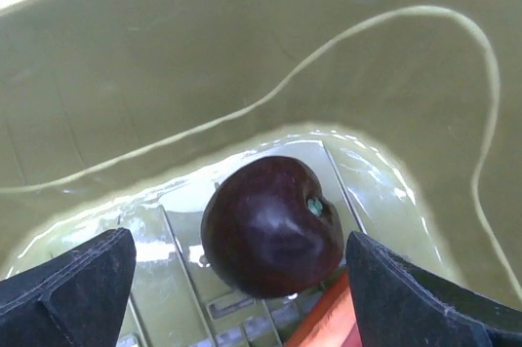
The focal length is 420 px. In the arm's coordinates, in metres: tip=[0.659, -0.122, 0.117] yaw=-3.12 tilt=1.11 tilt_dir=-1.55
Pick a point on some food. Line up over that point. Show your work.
Food: pixel (270, 227)
Going straight down, the gripper lands at: (240, 244)
Error right in the picture: about 0.012 m
Error up in the picture: about 0.007 m
Picture right, in the arm's axes = (cos(yaw), sin(yaw)) = (cos(-3.12), sin(-3.12)) = (-1.000, -0.022)
Picture up, in the arm's axes = (-sin(yaw), cos(yaw)) = (0.022, -1.000)
Move = error right * picture right + error up * picture up = 0.012 * (-1.000, -0.022) + 0.007 * (0.022, -1.000) = (-0.012, -0.007) m
Goal = tip + move = (0.659, -0.122) + (-0.012, -0.007) = (0.647, -0.129) m
Distance to move = sqrt((-0.012)^2 + (-0.007)^2) = 0.014 m
Lined up before moving (within 0.02 m)? 0.014 < 0.02, so yes
